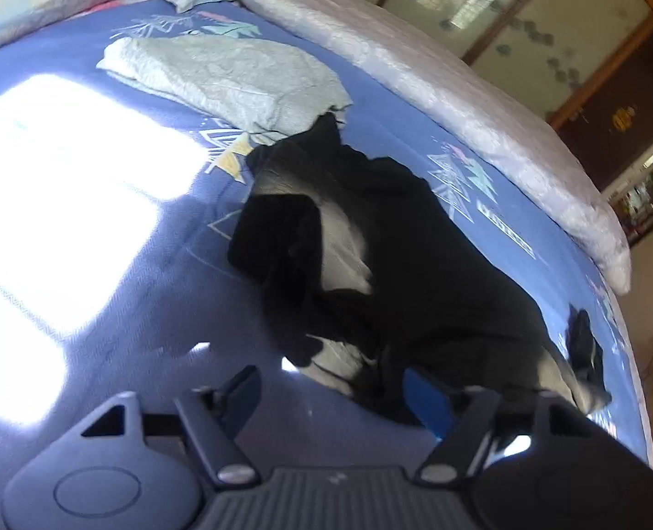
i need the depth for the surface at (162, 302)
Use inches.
7.4 inches from the camera.
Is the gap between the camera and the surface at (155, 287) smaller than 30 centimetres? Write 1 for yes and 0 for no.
1
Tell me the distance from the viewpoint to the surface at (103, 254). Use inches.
It's about 7.3 inches away.
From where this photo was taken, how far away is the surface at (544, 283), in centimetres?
Approximately 54.4 centimetres.
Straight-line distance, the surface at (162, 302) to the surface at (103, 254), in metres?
They're about 0.053 metres apart.
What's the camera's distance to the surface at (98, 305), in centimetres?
It's about 16.5 centimetres away.
